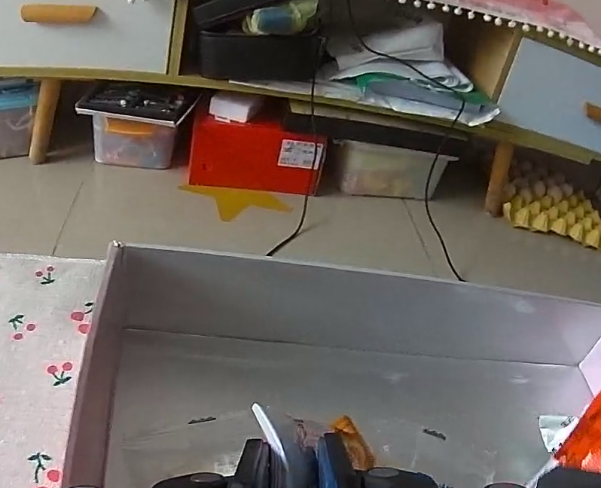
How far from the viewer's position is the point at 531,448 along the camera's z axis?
229 millimetres

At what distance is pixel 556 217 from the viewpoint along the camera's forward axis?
1.125m

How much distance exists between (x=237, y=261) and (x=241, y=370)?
0.047m

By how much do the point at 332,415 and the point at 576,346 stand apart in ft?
0.479

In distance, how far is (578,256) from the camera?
3.530ft

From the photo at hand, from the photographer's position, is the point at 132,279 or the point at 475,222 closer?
the point at 132,279

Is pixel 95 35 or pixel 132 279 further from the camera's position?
pixel 95 35

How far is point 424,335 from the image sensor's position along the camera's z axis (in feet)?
0.827

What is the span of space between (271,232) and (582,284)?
611mm

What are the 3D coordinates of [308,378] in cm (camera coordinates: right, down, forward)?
(0.3, 5.7, 23.3)

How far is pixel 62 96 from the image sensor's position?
0.893 meters

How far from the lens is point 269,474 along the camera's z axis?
5.29 inches

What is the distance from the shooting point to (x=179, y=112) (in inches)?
35.28

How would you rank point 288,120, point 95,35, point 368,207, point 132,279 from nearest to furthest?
point 132,279 < point 95,35 < point 288,120 < point 368,207

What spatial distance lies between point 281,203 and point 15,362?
78.2 centimetres

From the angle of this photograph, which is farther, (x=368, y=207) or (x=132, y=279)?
(x=368, y=207)

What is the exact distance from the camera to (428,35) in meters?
0.910

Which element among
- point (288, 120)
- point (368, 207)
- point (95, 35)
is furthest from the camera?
point (368, 207)

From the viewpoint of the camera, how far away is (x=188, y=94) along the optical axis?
0.917 m

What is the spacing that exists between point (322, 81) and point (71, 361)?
754 millimetres

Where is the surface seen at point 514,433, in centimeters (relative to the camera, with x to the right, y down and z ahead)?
(9.9, 8.4, 23.4)

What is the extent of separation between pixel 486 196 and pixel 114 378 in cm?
101.5

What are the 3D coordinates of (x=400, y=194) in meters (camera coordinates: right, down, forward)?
(0.190, -0.096, 1.063)
